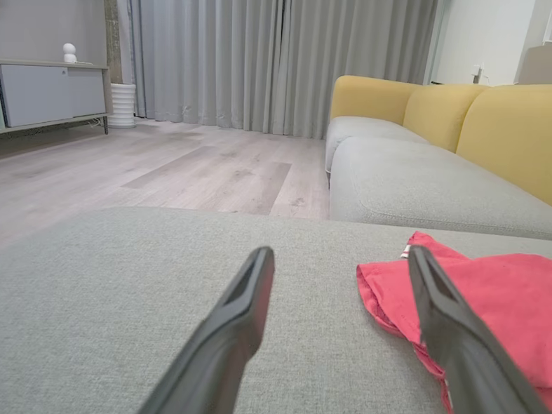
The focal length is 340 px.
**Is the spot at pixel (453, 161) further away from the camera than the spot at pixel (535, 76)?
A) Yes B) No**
B)

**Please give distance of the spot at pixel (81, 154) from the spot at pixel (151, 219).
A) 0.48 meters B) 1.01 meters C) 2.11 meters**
C)

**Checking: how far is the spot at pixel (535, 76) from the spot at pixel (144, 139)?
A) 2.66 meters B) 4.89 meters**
A)

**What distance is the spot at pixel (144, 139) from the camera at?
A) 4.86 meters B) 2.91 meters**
B)

